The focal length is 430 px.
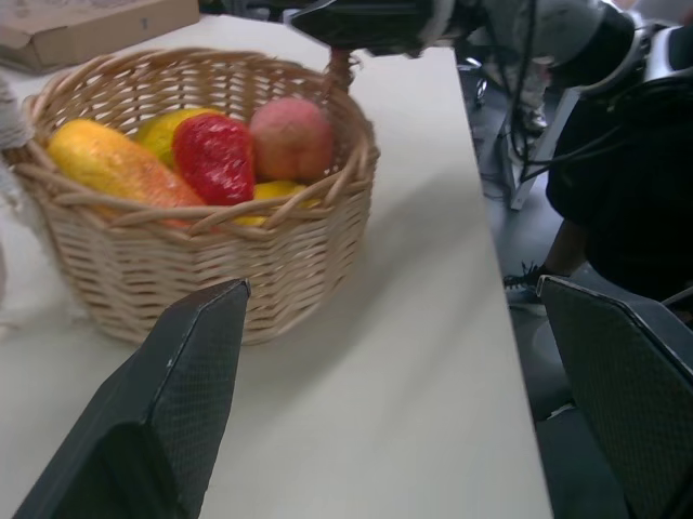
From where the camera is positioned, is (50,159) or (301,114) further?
(301,114)

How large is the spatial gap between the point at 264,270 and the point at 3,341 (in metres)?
0.158

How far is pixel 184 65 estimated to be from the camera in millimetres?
292

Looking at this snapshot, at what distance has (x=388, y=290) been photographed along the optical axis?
0.296 m

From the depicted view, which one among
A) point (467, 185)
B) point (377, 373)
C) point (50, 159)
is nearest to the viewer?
point (50, 159)

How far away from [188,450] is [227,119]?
217 mm

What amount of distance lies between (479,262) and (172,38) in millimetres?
557

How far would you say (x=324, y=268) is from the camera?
8.63 inches

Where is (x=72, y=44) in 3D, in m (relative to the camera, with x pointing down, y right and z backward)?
(-0.264, -0.334, -0.511)

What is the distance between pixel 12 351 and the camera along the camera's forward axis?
22.5 cm

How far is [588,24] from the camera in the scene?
282 mm

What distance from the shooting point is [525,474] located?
0.706 ft

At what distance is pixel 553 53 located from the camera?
0.292 m

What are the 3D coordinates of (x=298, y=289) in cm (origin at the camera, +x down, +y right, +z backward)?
(1.4, -2.4, -21.4)

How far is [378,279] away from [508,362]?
0.330 ft

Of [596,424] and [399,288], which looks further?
[399,288]

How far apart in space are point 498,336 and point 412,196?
0.157 m

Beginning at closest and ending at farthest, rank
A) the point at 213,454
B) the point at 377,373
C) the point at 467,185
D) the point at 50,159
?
the point at 213,454
the point at 50,159
the point at 377,373
the point at 467,185

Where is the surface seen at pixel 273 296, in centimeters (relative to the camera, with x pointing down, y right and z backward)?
(1.7, -3.6, -20.9)

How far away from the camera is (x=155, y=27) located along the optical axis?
1.951 ft

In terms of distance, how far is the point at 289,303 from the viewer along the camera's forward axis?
8.58 inches

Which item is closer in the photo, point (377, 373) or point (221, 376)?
point (221, 376)

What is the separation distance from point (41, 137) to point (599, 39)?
0.347 meters
